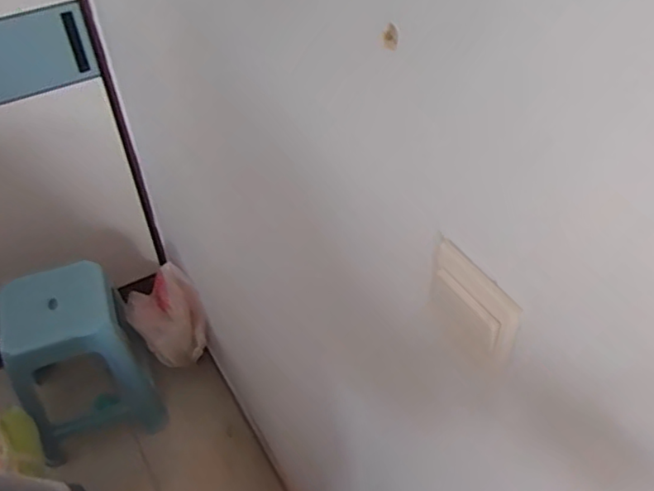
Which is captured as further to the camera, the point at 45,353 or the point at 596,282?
the point at 45,353

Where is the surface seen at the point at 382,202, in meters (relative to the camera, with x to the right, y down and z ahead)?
(0.122, -0.095, 1.335)

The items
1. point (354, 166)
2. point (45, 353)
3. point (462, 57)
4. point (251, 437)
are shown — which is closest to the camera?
point (462, 57)

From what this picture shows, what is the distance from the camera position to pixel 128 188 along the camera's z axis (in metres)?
1.888

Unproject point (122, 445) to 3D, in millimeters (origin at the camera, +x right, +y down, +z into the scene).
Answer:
(-595, 580, 1746)

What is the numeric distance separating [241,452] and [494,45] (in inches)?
48.65

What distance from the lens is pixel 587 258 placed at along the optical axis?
1254mm

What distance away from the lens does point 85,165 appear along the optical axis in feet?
5.886

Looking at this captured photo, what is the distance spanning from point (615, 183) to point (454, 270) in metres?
0.872

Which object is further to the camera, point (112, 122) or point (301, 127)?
point (112, 122)

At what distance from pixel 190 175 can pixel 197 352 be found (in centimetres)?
57.9

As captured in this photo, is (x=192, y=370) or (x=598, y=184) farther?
(x=192, y=370)

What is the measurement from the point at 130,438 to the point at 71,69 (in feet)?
3.413

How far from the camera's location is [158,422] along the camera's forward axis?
1756 mm

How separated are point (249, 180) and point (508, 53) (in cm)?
62.9

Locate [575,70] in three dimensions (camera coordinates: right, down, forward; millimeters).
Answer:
(460, -324, 1131)

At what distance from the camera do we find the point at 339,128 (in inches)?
50.16

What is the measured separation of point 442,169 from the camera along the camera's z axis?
52.82 inches

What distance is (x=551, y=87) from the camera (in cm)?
119.0

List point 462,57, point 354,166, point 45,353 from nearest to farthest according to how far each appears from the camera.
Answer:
point 462,57 < point 354,166 < point 45,353

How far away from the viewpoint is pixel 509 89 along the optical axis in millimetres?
1228

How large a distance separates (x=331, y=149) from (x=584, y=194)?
536 mm

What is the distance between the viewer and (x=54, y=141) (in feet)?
5.567
